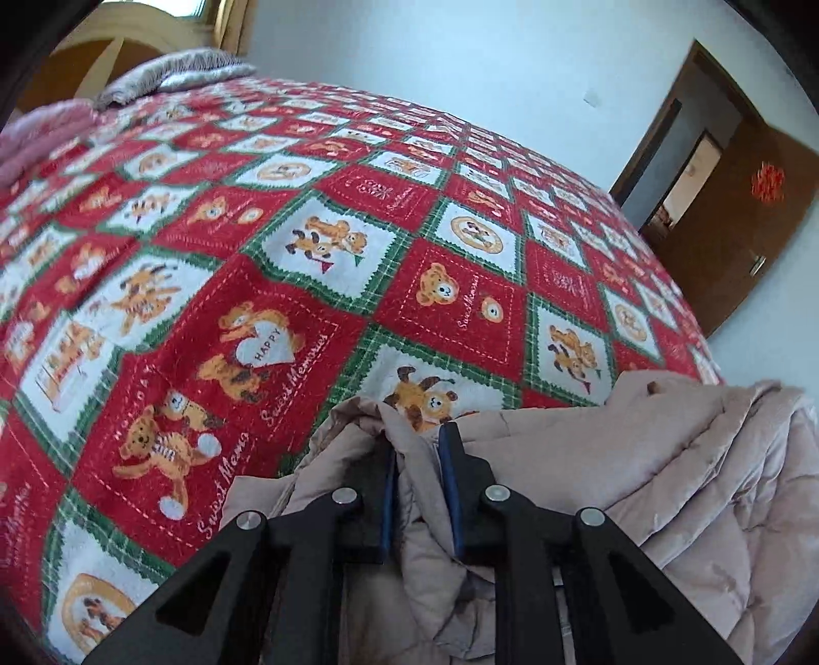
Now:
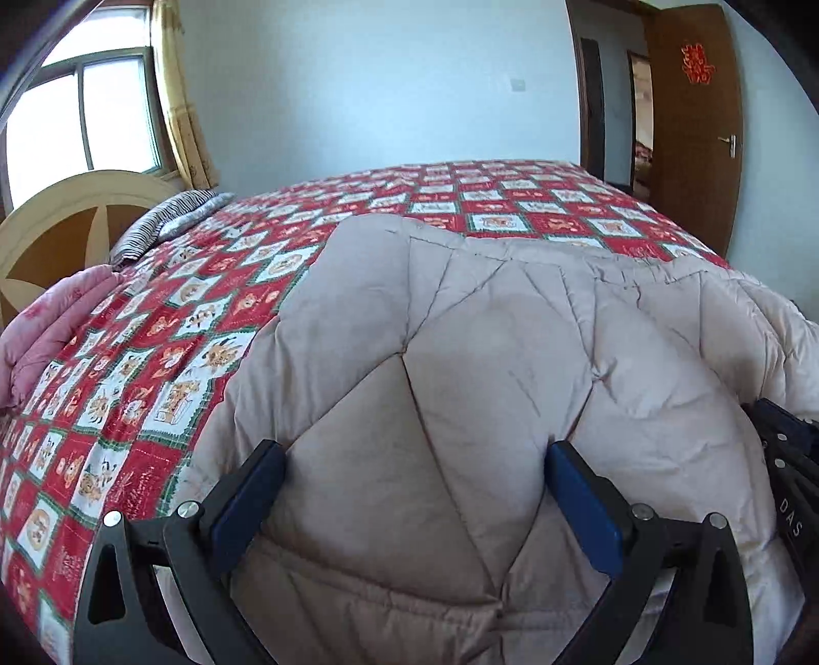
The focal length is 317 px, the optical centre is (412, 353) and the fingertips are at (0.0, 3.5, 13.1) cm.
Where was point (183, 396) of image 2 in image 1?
[77, 356]
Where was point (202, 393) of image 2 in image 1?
[102, 367]
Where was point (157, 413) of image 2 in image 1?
[41, 369]
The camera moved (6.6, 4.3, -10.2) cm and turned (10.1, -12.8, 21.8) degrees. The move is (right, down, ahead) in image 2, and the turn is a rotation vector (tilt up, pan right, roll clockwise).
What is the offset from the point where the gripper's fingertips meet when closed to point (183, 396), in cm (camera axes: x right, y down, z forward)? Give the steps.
In image 1: (77, 356)
Lens distortion: too large to triangulate
Depth ≈ 22.3 cm
Right of the camera ≈ -20.1 cm
Down from the camera ≈ 3.7 cm
Offset = (right, down, depth) − fingertips = (-20.1, 3.7, 22.3) − (0.0, 3.5, 13.1) = (-20.1, 0.2, 9.2) cm
Is that point where the fingertips would close? no
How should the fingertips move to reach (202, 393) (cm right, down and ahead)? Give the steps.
In image 1: (102, 367)
Lens distortion: too large to triangulate
Depth ≈ 22.2 cm
Right of the camera ≈ -17.6 cm
Down from the camera ≈ 3.3 cm
Offset = (right, down, depth) − fingertips = (-17.6, 3.3, 22.2) − (0.0, 3.5, 13.1) = (-17.6, -0.2, 9.1) cm
Is that point where the fingertips would close? no
